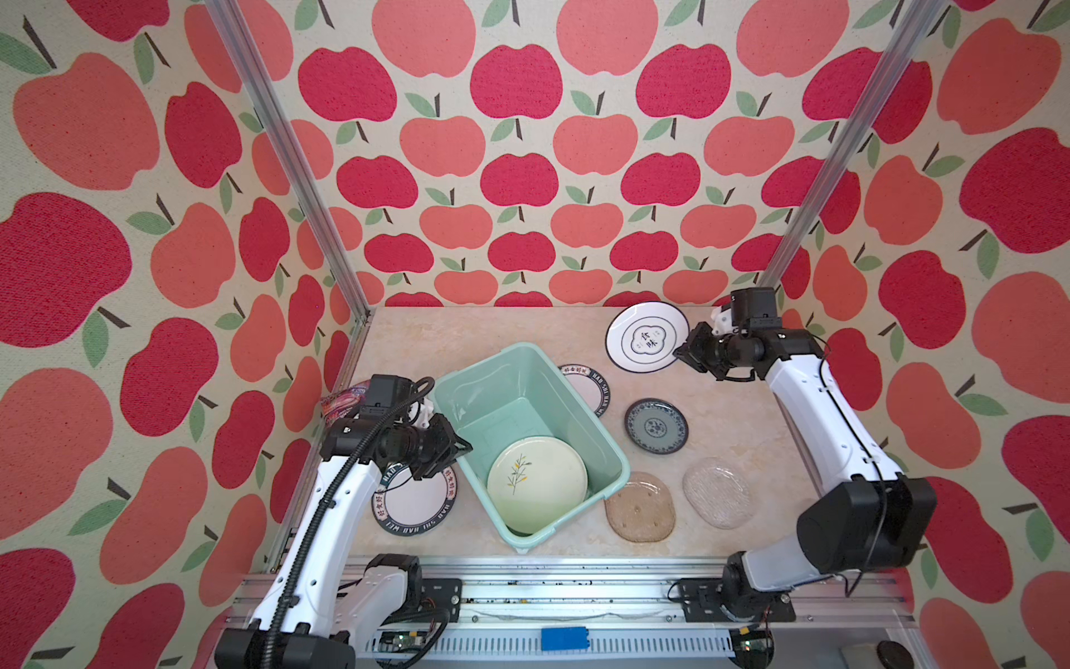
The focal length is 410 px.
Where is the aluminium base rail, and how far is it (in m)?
(501, 616), 0.739 m
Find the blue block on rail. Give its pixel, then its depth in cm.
(553, 638), 70.8 cm
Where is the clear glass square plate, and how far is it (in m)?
(719, 489), 0.889 m
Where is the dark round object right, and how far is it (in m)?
(893, 655), 0.618 m
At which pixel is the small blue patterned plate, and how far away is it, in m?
(658, 426), 0.984 m
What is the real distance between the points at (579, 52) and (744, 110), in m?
0.369
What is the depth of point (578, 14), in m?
0.750
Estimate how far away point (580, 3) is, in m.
0.741
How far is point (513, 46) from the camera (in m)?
0.784
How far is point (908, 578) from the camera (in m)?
0.747
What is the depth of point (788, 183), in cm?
96.7
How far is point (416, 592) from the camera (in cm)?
67.3
